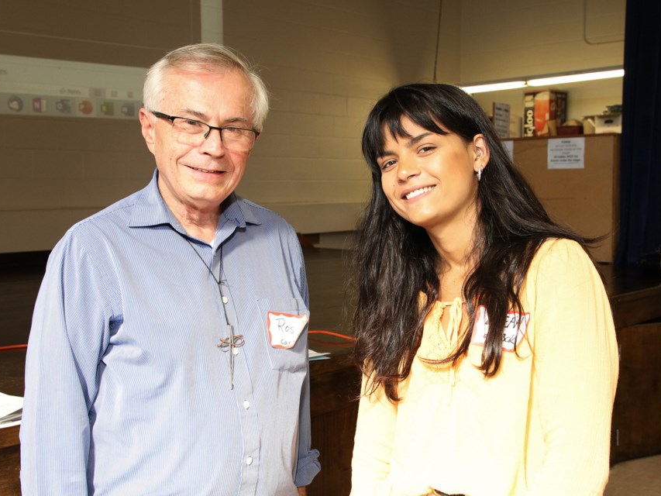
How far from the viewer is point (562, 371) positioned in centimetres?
104

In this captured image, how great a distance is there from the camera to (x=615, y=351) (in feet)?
3.60

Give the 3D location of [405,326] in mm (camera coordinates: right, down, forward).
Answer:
(141, 148, 1286)

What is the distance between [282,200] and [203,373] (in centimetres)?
454

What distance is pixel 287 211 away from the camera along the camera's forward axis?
553 cm

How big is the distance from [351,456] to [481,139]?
130cm

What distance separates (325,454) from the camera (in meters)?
2.07

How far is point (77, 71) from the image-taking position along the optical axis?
437 centimetres

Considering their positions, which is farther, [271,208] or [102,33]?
[271,208]

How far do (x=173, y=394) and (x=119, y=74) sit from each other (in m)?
3.92

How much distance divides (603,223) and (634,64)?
3.03ft

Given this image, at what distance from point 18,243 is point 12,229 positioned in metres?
0.10

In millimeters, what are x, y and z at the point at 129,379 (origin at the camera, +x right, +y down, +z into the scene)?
(-323, 211, 1095)

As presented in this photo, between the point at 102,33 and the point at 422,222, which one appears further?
the point at 102,33

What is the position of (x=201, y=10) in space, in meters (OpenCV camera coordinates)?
(-0.94, -1.73, 4.97)

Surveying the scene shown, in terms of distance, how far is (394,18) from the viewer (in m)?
6.35

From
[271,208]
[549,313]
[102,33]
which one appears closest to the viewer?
[549,313]

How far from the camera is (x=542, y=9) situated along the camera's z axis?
6138 mm

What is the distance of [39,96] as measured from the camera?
4.23m

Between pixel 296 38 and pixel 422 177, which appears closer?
pixel 422 177

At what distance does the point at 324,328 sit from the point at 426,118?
1.35m

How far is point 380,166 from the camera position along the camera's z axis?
4.26ft

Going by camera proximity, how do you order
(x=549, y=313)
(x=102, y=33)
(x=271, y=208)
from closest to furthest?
(x=549, y=313) → (x=102, y=33) → (x=271, y=208)
